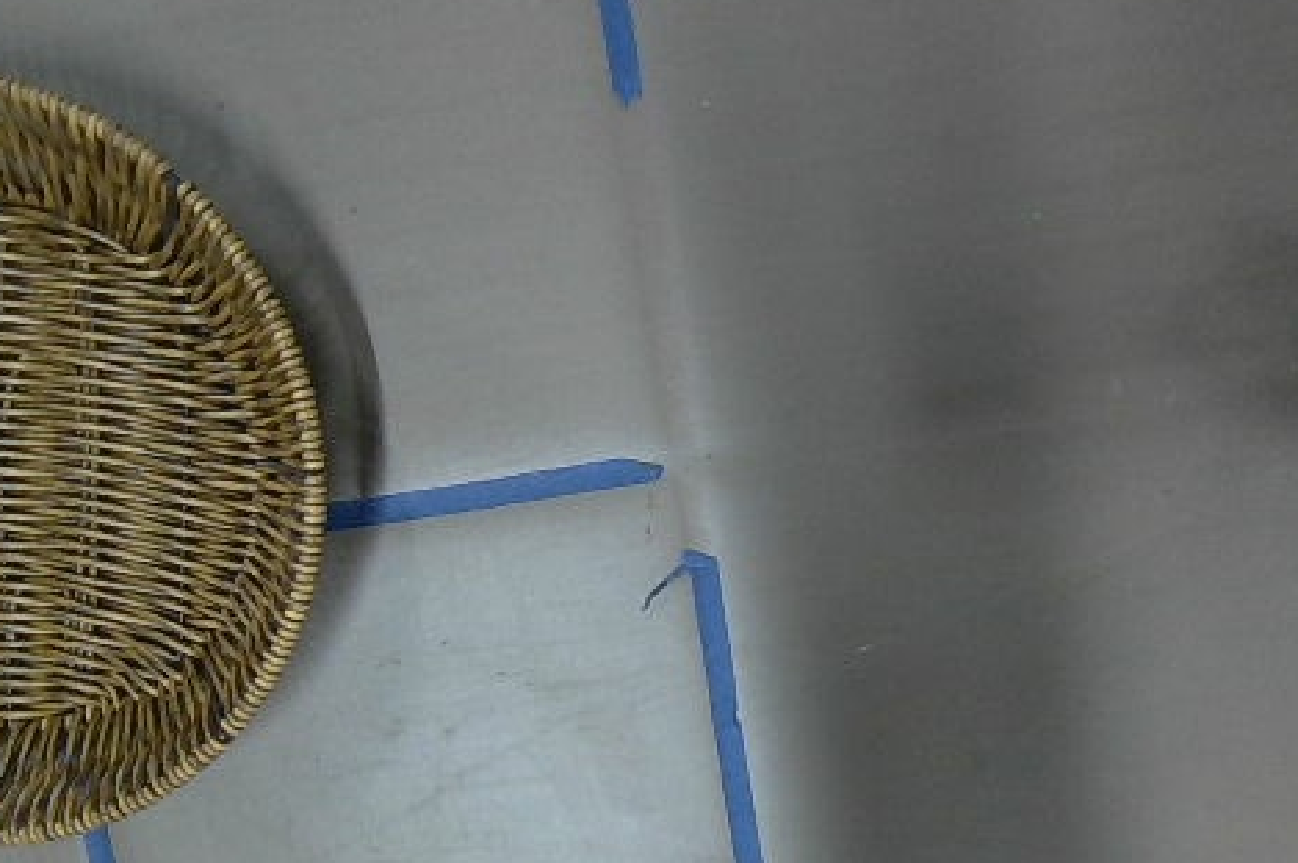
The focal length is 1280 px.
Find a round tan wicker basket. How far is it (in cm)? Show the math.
Location: (62, 344)
Edge pixels: (74, 109), (74, 833)
Span in the image = 833 - 109 = 724 px
Real span ≈ 23.3 cm
Depth = focal length * real span / span in the image = 1280 * 23.3 / 724 = 41.2 cm
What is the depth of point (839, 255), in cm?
42.8
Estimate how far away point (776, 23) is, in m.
0.417
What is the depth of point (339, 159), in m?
0.428
